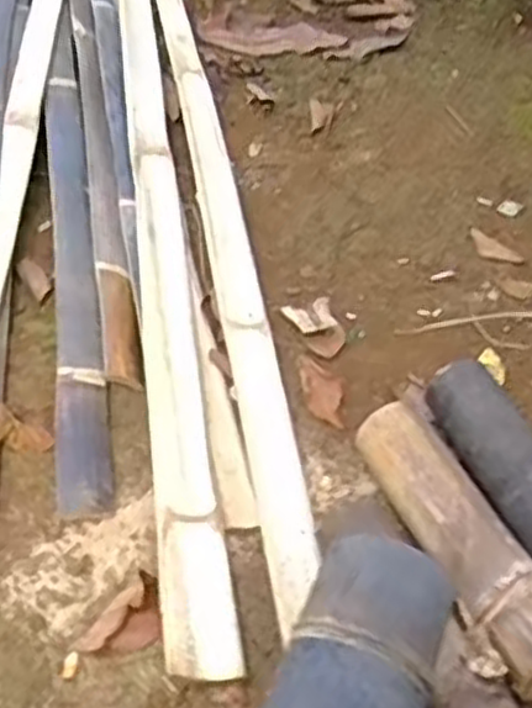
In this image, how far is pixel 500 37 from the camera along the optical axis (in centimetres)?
143.3

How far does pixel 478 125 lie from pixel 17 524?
2.701 feet

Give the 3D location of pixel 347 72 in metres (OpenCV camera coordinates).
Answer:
(0.127, -0.440, 1.359)

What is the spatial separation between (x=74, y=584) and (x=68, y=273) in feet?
1.202

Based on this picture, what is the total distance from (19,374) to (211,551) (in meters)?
0.292

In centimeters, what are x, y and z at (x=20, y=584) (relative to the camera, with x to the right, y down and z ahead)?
(-19.4, 18.2, 71.3)

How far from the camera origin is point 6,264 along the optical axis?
0.946 m

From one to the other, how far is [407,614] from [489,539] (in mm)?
198

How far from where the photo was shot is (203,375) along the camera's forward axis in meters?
0.870

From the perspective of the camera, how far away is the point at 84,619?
697 mm

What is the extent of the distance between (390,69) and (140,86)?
0.394 m

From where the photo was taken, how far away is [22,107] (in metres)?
1.143

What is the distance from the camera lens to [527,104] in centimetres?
123.3

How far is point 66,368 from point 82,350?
26 mm

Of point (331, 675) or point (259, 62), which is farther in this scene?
point (259, 62)

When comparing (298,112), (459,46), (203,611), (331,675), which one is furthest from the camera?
(459,46)

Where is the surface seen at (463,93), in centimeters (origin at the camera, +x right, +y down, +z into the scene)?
(29.3, -38.7, 129.0)

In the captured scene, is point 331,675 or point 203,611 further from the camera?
point 203,611

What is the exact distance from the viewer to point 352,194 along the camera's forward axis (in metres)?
1.123

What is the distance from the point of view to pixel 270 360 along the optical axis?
0.897 m

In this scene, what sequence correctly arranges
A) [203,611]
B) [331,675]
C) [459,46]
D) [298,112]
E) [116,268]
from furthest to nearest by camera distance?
[459,46], [298,112], [116,268], [203,611], [331,675]

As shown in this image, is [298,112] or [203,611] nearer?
[203,611]

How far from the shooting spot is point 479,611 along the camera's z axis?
64.9 centimetres
